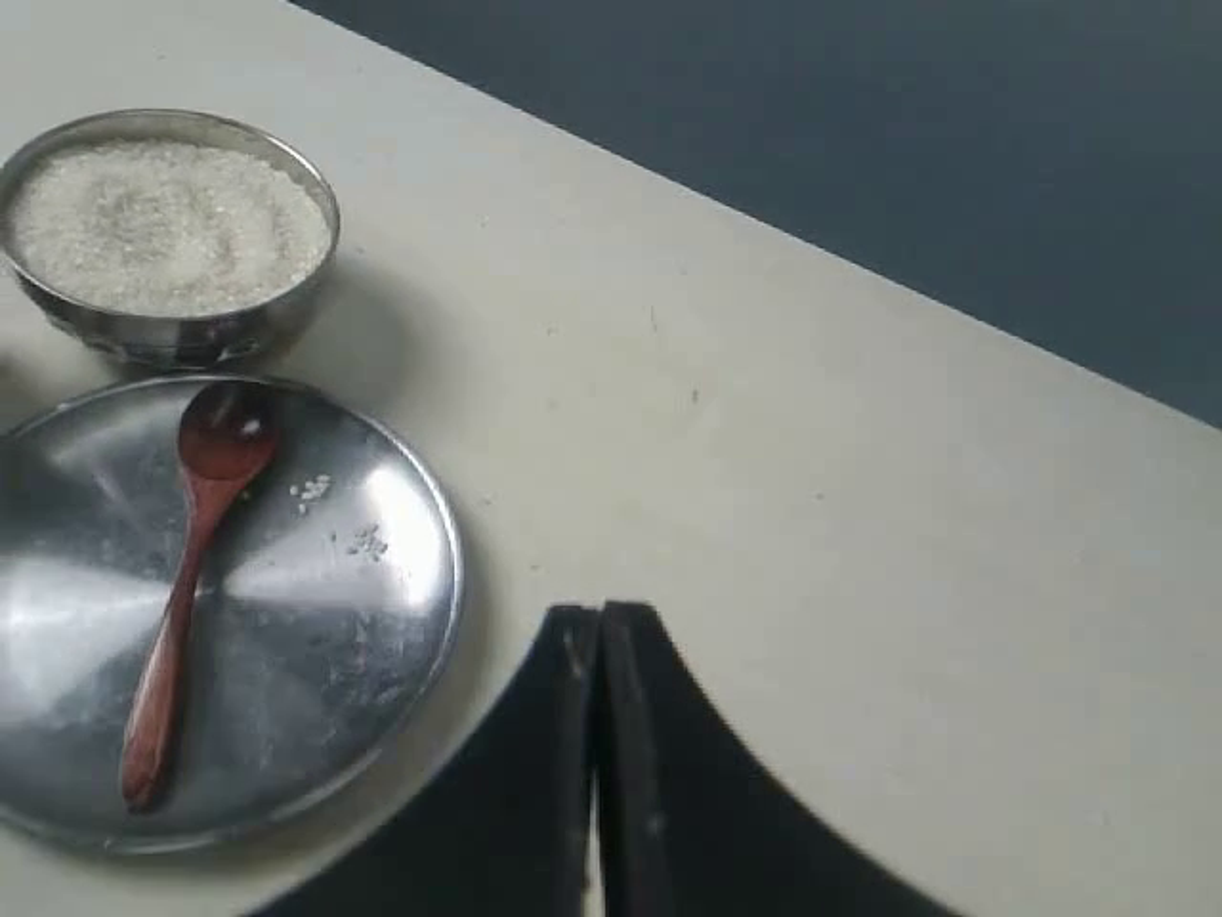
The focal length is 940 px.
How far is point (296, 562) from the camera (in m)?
0.39
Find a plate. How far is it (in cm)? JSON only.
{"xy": [329, 602], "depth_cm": 38.4}
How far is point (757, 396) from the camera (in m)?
0.53
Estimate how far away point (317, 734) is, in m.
0.35
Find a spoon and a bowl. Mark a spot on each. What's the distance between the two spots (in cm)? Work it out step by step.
Spoon: at (226, 430), depth ≈ 40.7 cm
Bowl: at (167, 342), depth ≈ 38.5 cm
Difference across the image ≈ 3.9 cm
Depth difference = 40.7 - 38.5 = 2.2 cm
Straight-line distance = sqrt(difference across the image^2 + depth difference^2) = sqrt(3.9^2 + 2.2^2) = 4.5 cm
